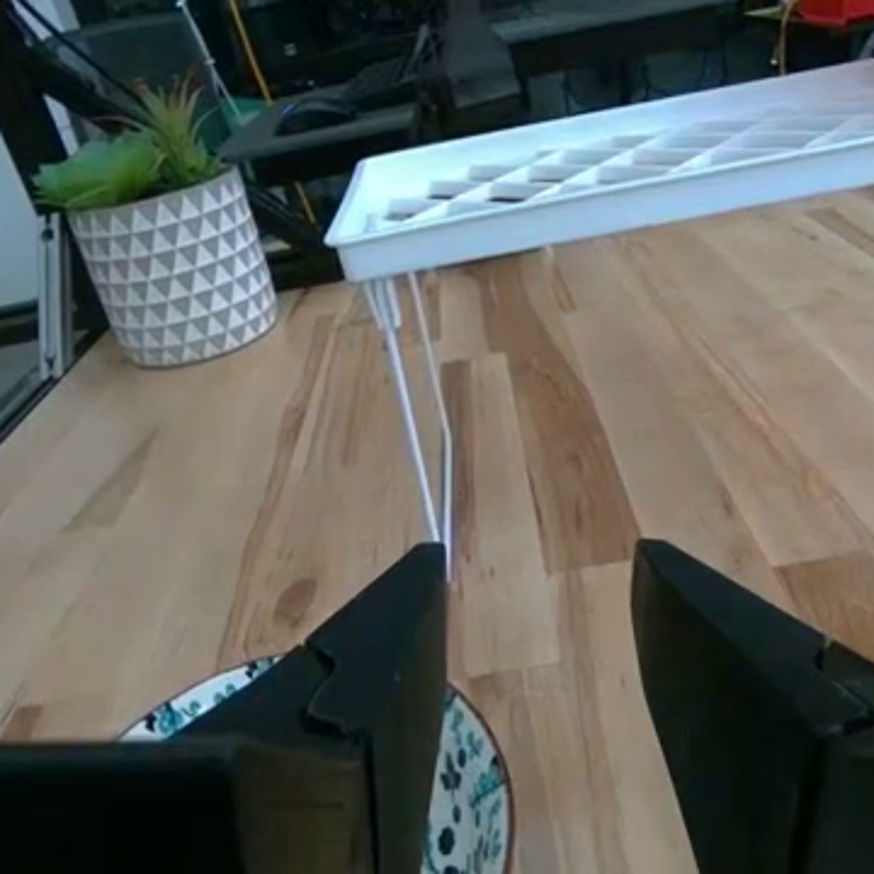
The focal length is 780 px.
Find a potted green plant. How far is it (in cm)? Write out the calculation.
Pixel: (149, 195)
Opposite edges: (114, 137), (222, 352)
Size in the image = sqrt((222 - 114)^2 + (352 - 137)^2) = 241 px
Real size ≈ 17.7 cm
Depth = focal length * real size / size in the image = 780 * 17.7 / 241 = 57.3 cm
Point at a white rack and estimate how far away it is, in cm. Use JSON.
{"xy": [559, 166], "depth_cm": 31.9}
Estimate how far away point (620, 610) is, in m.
0.30
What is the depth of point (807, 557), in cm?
31.0
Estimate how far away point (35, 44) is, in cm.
62.9
